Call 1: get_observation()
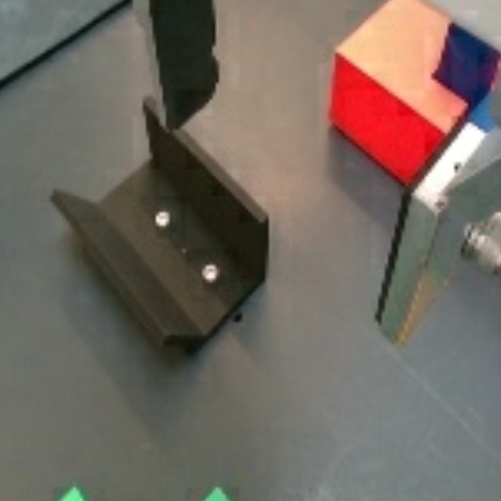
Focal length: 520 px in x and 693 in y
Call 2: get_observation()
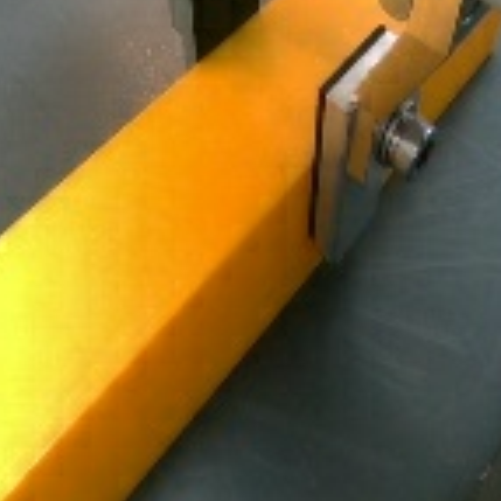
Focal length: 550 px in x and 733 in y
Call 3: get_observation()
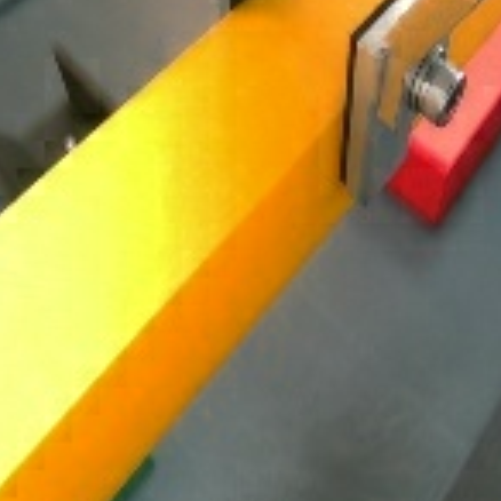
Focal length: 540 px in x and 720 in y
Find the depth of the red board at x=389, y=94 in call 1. 37 cm.
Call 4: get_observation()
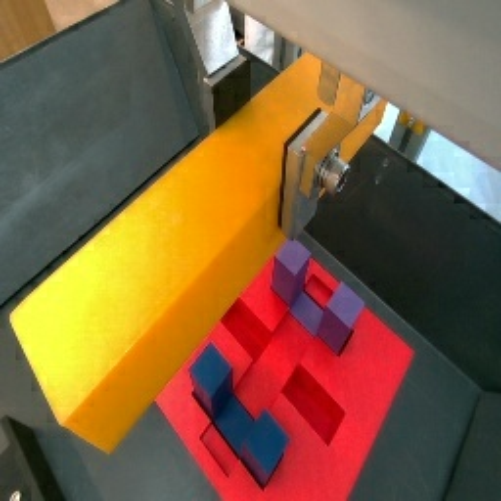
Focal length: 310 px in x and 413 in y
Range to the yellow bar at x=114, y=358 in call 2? 10 cm.
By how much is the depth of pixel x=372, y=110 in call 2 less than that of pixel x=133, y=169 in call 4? 42 cm.
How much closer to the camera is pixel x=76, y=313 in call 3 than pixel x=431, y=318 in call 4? 29 cm.
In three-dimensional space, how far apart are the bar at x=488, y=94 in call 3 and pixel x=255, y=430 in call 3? 24 cm.
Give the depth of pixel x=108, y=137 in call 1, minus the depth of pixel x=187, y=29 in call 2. 29 cm.
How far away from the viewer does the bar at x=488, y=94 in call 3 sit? 38 cm.
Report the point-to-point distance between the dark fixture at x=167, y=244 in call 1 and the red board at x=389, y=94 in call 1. 17 cm.
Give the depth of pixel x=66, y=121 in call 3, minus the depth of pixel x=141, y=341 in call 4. 38 cm.
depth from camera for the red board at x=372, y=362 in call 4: 35 cm.
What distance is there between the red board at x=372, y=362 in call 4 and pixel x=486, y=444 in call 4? 14 cm.
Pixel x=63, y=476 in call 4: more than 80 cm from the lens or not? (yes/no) No.
